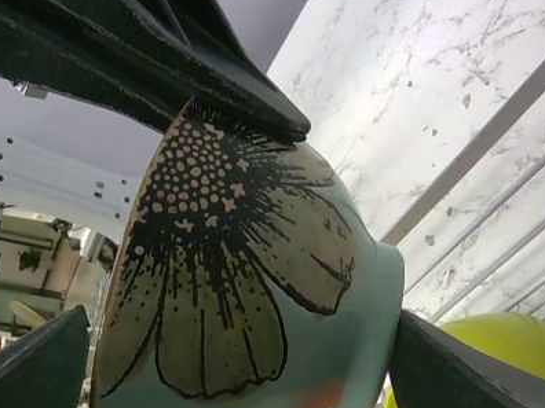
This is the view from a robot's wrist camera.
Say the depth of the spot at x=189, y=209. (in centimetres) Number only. 11.0
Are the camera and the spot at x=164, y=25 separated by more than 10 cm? yep
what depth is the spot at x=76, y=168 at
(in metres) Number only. 0.488
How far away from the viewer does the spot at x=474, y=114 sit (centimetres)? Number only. 39.3
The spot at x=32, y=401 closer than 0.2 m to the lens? yep
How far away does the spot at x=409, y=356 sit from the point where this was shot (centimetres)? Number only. 12.9
